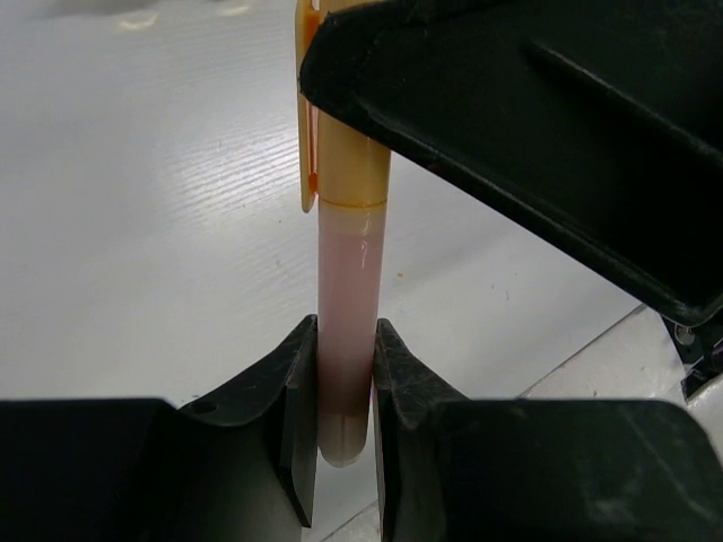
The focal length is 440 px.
Prompt: the pale pink marker stick near 350,232, width
In cm, please.
Response: 1.4

Prompt: What distance separates the pale pink marker stick near 350,232 from the camera? In cm, please.
Response: 9.5

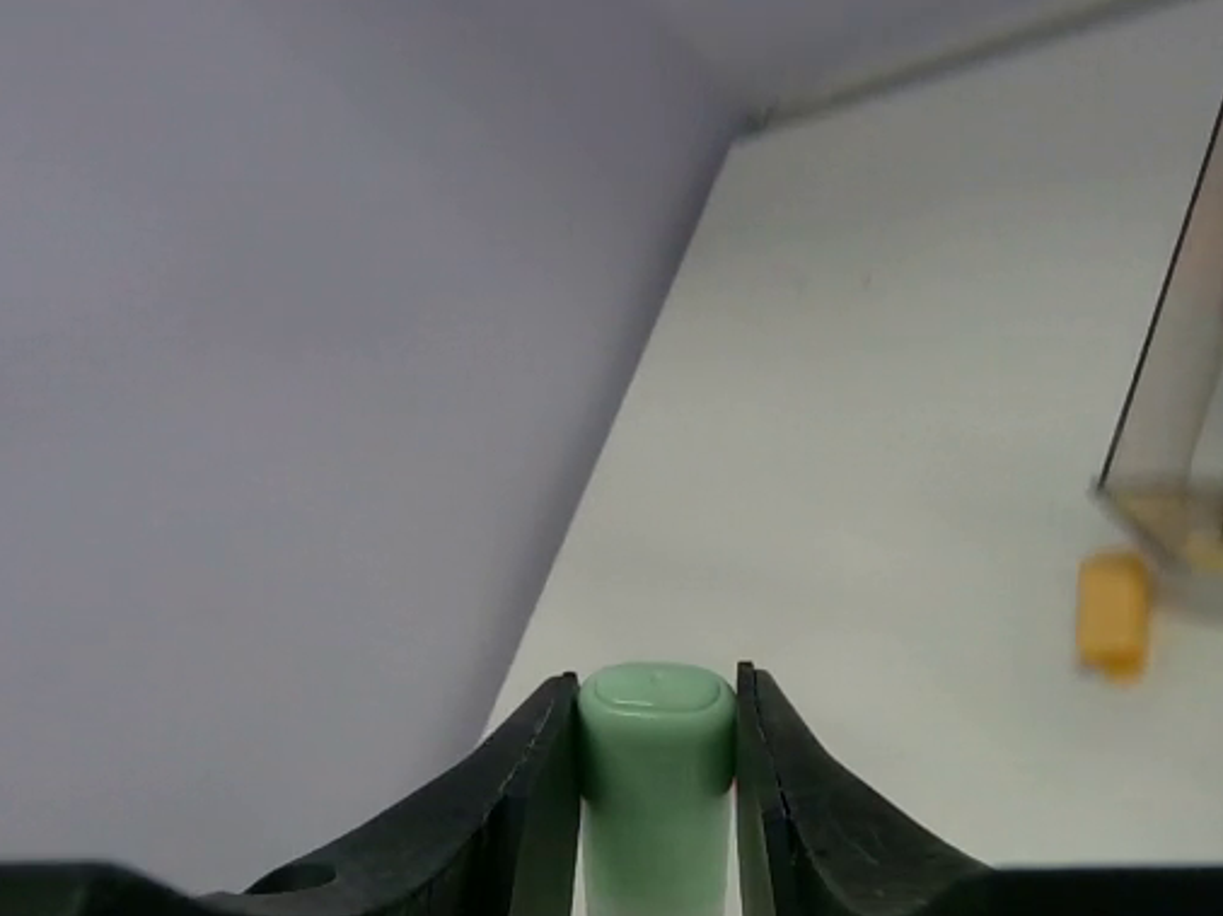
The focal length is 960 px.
Prompt: What distance separates the short yellow cap near 1115,578 from the camera? In cm, please.
Response: 33.5

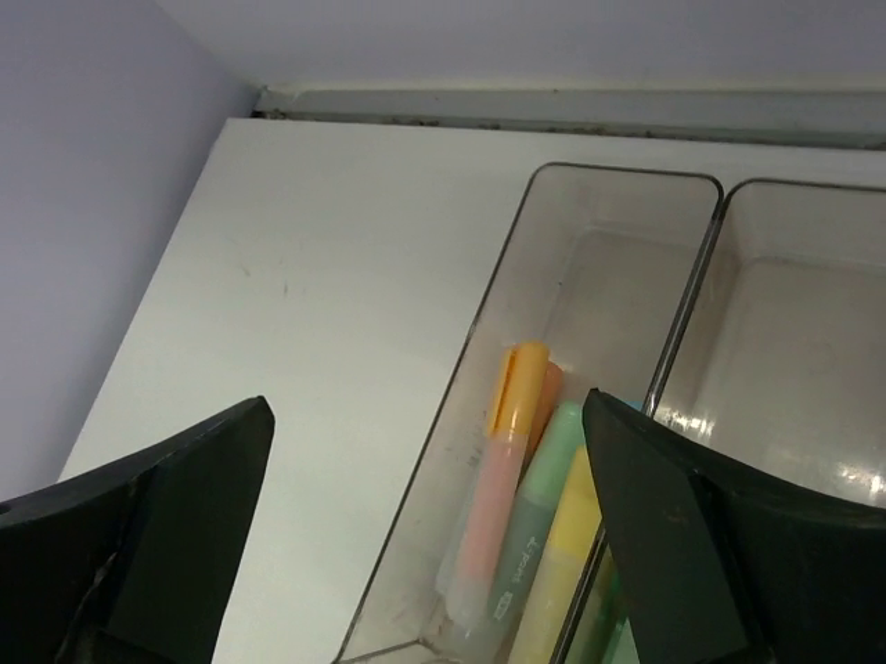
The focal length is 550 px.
Prompt: What distance separates the orange highlighter near 508,425 from the camera? In cm, please.
Response: 23.9

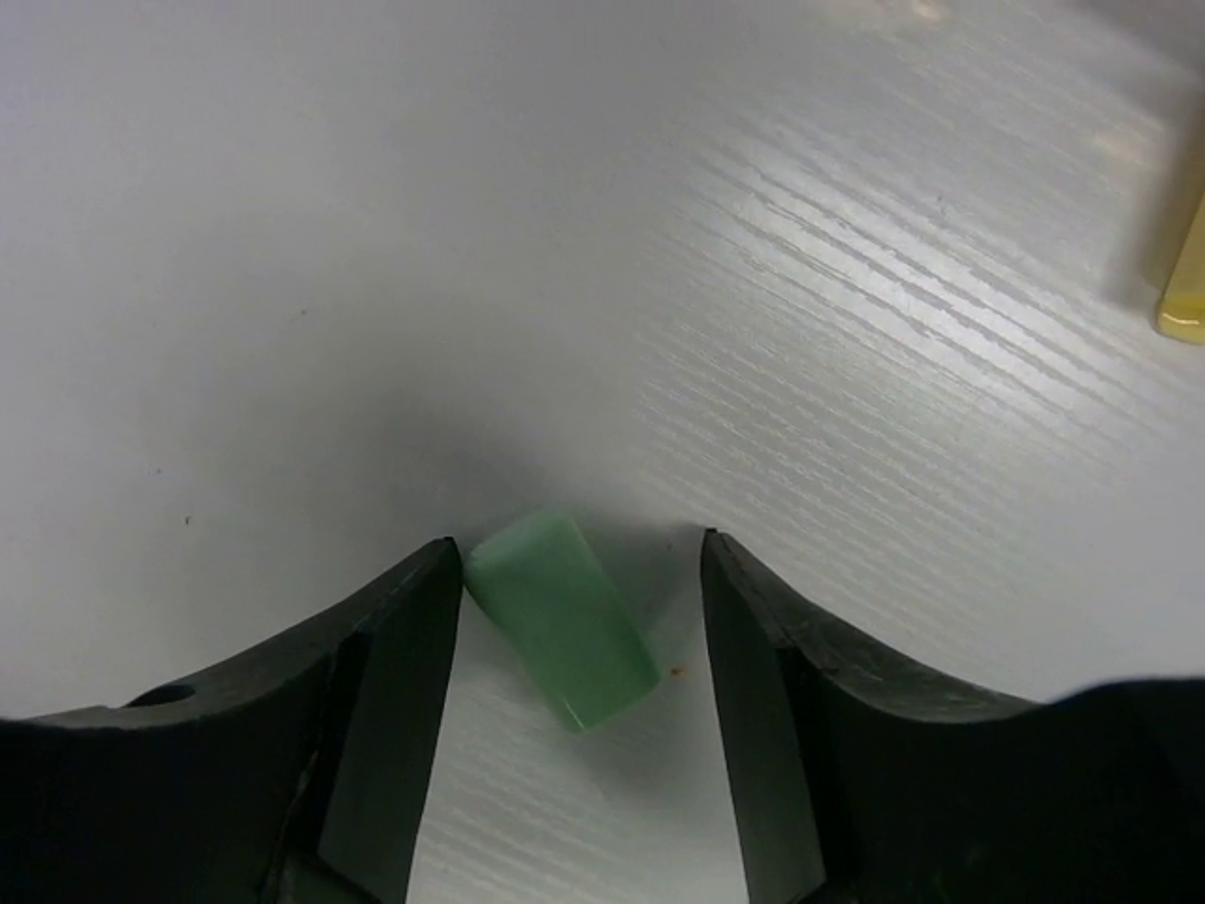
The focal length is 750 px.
Prompt: What distance separates the short green cap near 537,579 from the camera? In cm, please.
Response: 14.5

